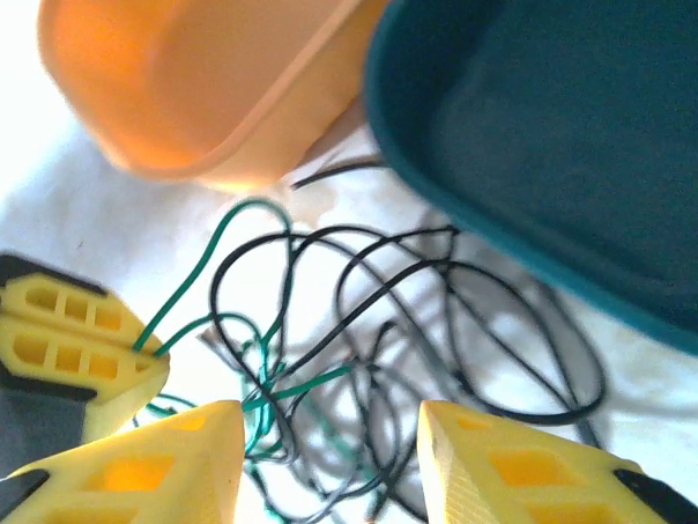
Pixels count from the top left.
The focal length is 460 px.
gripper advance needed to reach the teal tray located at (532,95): 13.4 centimeters.
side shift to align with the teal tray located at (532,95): 8.7 centimeters to the right.
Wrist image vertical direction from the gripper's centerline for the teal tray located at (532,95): Up.
